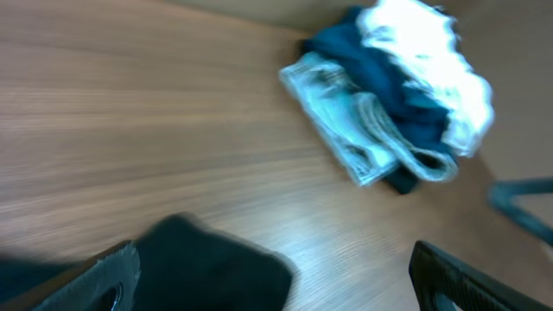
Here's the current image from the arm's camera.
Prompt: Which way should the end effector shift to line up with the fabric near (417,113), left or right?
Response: Right.

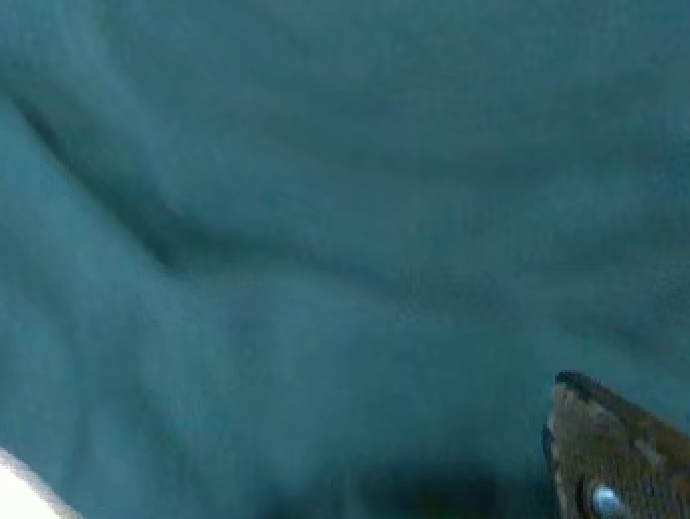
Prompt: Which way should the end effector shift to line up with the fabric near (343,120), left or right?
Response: Right.

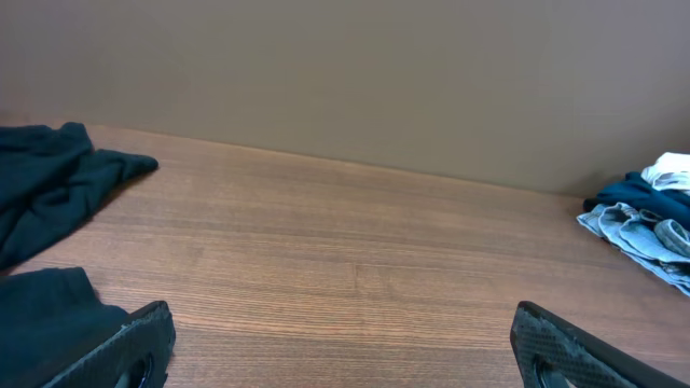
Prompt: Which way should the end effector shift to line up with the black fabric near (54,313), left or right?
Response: Left.

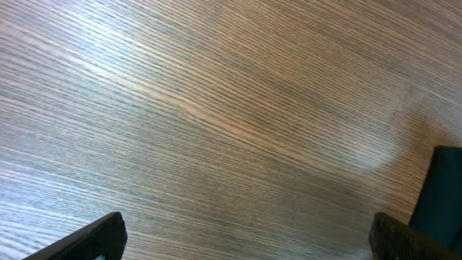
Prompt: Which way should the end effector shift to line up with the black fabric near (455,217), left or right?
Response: Right.

